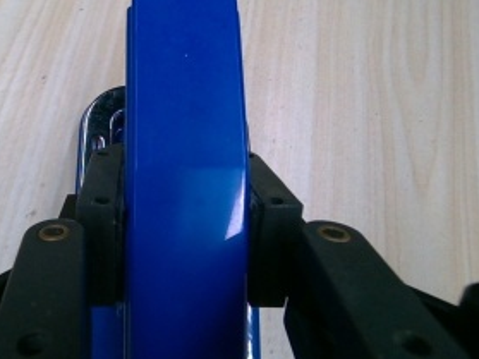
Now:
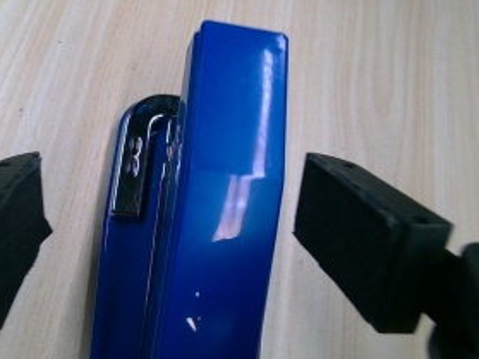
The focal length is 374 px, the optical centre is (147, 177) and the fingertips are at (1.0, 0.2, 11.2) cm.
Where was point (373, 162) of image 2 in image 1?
[410, 127]
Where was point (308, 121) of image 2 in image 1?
[340, 86]
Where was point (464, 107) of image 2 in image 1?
out of view
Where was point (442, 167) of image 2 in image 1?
out of view
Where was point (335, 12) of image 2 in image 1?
out of view
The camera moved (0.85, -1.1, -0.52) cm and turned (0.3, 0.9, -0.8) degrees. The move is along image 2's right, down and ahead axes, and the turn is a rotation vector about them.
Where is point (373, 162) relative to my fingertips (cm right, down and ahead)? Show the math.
Same point in image 1: (410, 127)
Lens distortion: small
Without the rotation = (410, 127) rotated by (-0.3, -0.9, 0.8) degrees = (402, 133)
Parallax in x = 402 - 373 = 29 px
Pixels from centre = 402 - 147 = 255 px
Depth = (focal length * move right - pixels from centre * move ahead) / parallax = (374 * 0.85 - 255 * (-0.52)) / 29 = (317.9 - (-132.6)) / 29 = 450.5 / 29 = 15.5 cm
Right of the camera = (x - centre x) * depth / focal length = (373 - 147) * 15.5 / 374 = 9.4 cm
Down from the camera = (y - centre y) * depth / focal length = (162 - 177) * 15.5 / 374 = -0.6 cm
Offset = (right, down, depth) - fingertips = (9.4, -0.6, 15.5) - (1.0, 0.2, 11.2) = (8.4, -0.8, 4.3) cm
Between the fingers? no
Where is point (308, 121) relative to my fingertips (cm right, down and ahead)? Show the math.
Same point in image 1: (340, 86)
Lens distortion: small
Without the rotation = (340, 86) rotated by (-0.3, -0.9, 0.8) degrees = (334, 91)
Parallax in y = 91 - 121 = -30 px
Pixels from centre = 91 - 177 = -86 px
Depth = (focal length * move down - pixels from centre * move ahead) / parallax = (374 * (-1.1) - (-86) * (-0.52)) / (-30) = (-411.4 - 44.72) / (-30) = -456.12 / (-30) = 15.2 cm
Right of the camera = (x - centre x) * depth / focal length = (308 - 147) * 15.2 / 374 = 6.5 cm
Down from the camera = (y - centre y) * depth / focal length = (121 - 177) * 15.2 / 374 = -2.3 cm
Offset = (right, down, depth) - fingertips = (6.5, -2.3, 15.2) - (1.0, 0.2, 11.2) = (5.5, -2.5, 4.0) cm
Between the fingers? no
